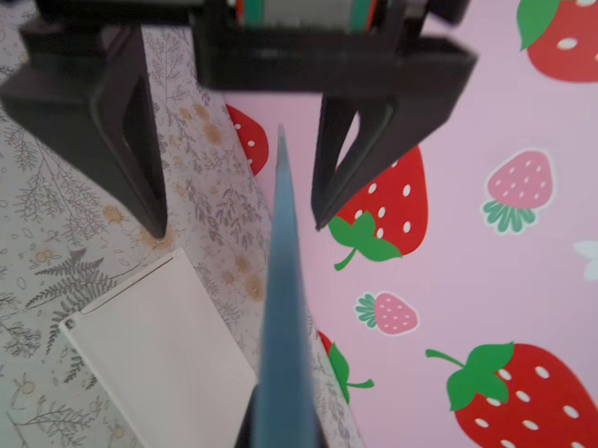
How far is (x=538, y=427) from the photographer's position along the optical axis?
0.43 meters

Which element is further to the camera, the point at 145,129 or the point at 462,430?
the point at 462,430

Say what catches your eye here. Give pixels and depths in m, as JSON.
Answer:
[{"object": "drawing tablet", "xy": [165, 362], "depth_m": 0.338}]

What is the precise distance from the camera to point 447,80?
0.09 m

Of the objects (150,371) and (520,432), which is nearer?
(150,371)

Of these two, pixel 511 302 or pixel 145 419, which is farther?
pixel 511 302

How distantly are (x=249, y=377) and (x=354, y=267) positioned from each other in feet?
0.79

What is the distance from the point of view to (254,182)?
0.60 meters

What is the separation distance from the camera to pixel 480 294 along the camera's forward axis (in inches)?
17.65

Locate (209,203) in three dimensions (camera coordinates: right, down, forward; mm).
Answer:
(-145, -30, 483)

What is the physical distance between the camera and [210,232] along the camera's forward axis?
463 millimetres

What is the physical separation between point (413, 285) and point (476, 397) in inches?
6.73

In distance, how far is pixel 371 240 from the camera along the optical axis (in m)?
0.52

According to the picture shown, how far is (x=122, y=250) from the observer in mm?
348

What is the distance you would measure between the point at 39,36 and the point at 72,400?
0.31 metres

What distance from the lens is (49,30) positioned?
0.220ft

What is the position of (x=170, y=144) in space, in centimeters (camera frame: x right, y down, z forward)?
(-20.1, -11.5, 46.8)

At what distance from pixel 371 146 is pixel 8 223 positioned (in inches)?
13.70
